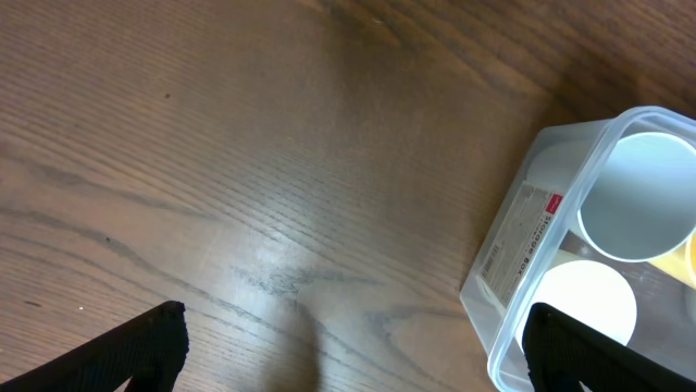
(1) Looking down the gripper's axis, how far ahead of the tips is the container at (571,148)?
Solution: about 5.7 in
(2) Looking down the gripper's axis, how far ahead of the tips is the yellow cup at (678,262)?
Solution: about 4.2 in
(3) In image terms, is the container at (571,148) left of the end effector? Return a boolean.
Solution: false
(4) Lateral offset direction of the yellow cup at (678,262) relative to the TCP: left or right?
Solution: right
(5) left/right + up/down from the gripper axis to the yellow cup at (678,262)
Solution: 8.1 in to the right; 2.4 in down
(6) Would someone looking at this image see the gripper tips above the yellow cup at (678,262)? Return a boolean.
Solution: false
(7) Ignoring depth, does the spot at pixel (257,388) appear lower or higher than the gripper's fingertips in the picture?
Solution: lower
